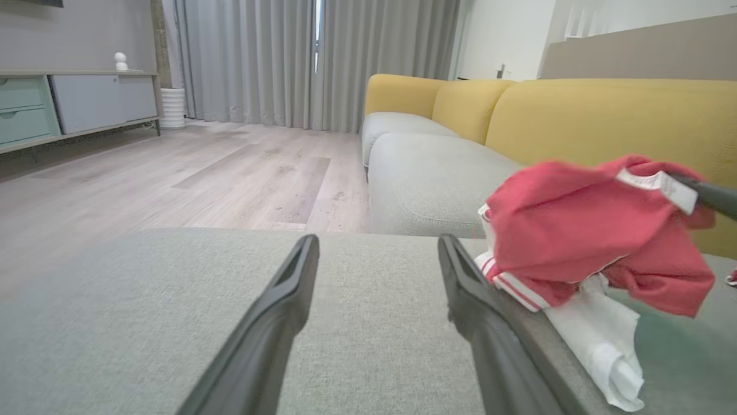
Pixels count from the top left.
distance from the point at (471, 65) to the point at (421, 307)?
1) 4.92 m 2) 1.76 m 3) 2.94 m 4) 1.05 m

3)

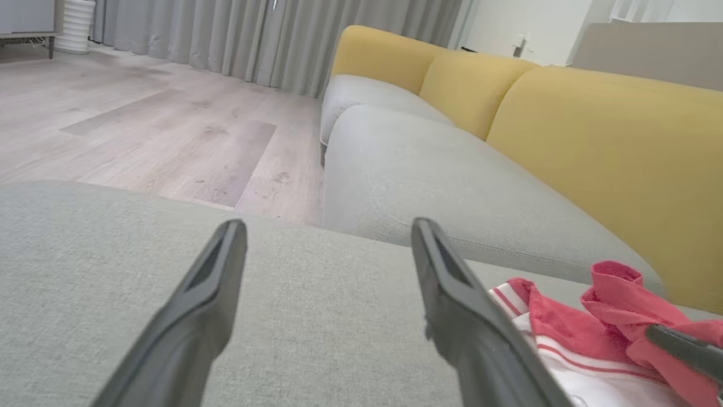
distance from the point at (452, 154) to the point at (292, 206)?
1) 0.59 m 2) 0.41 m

1)

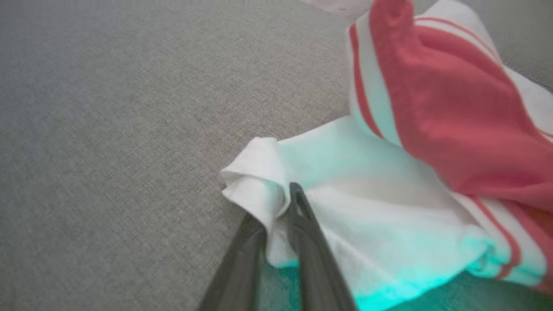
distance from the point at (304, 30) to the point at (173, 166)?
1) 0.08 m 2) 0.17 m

2)

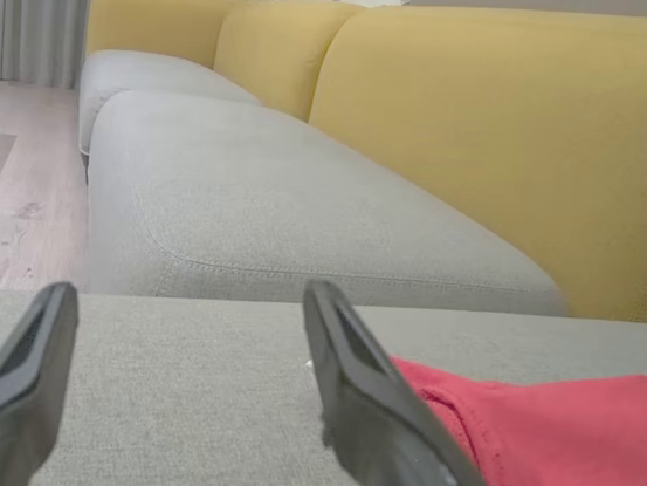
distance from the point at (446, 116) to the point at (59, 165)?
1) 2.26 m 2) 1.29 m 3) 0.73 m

2)

